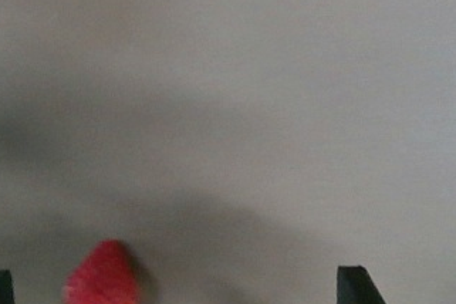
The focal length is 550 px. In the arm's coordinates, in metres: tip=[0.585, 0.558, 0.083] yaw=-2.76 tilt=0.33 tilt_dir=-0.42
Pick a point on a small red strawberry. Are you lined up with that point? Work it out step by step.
Small red strawberry: at (100, 290)
Where the gripper would land: (228, 233)
Offset right in the image: about -0.052 m
Offset up in the image: about -0.022 m
Image right, in the arm's axes = (cos(yaw), sin(yaw)) = (cos(-2.76), sin(-2.76)) = (-0.928, -0.372)
Image up, in the arm's axes = (-sin(yaw), cos(yaw)) = (0.372, -0.928)
Move = offset right * image right + offset up * image up = -0.052 * (-0.928, -0.372) + (-0.022) * (0.372, -0.928) = (0.040, 0.040) m
Target = tip + move = (0.585, 0.558) + (0.040, 0.040) = (0.625, 0.598) m
Distance to move = sqrt(0.040^2 + 0.040^2) = 0.057 m
Lined up (within 0.02 m)? 0.057 >= 0.02, so no
